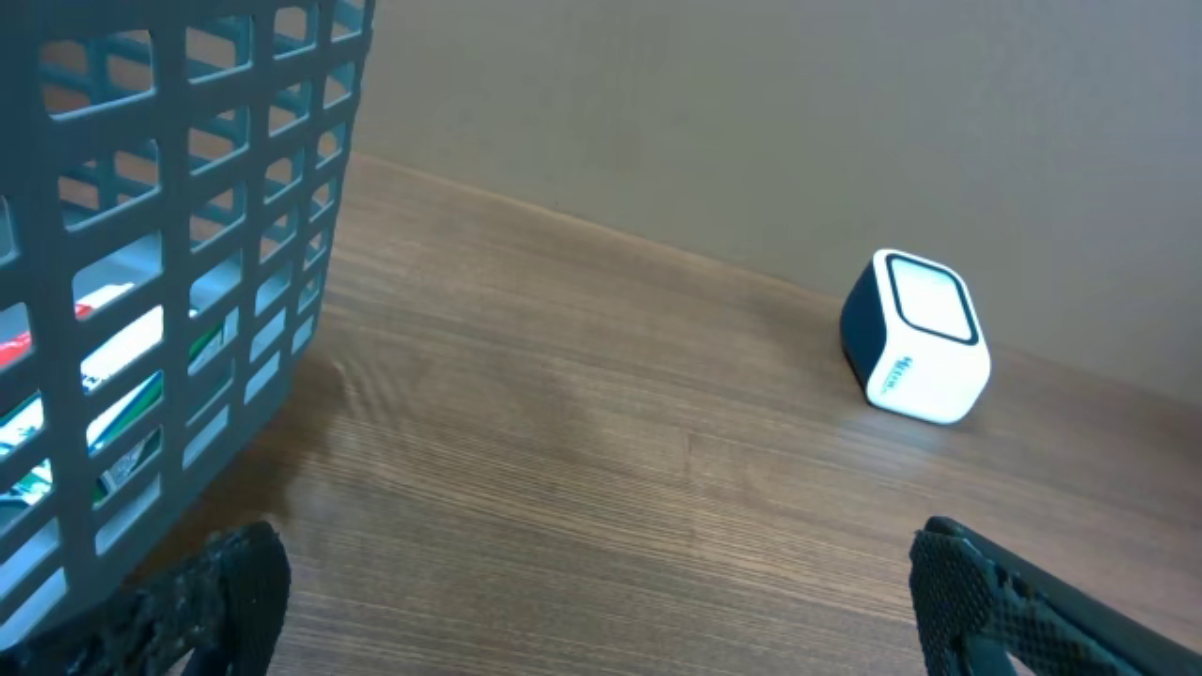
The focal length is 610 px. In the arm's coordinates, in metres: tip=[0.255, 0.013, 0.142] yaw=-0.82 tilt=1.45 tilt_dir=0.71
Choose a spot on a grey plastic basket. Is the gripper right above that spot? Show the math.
Grey plastic basket: at (181, 104)
Spot straight below the gripper: below the picture
Offset right in the picture ≈ -0.106 m
Offset up in the picture ≈ 0.085 m
Picture right, in the arm's axes = (cos(yaw), sin(yaw)) = (cos(-0.82), sin(-0.82)) = (0.682, -0.731)
Picture up, in the arm's axes = (-sin(yaw), cos(yaw)) = (0.731, 0.682)
Move = offset right * picture right + offset up * picture up = -0.106 * (0.682, -0.731) + 0.085 * (0.731, 0.682) = (-0.010, 0.135) m
Target = tip + move = (0.255, 0.013) + (-0.010, 0.135) = (0.245, 0.148) m
Length of the move = sqrt((-0.010)^2 + 0.135^2) = 0.135 m
Lined up (within 0.02 m)? 0.135 >= 0.02, so no
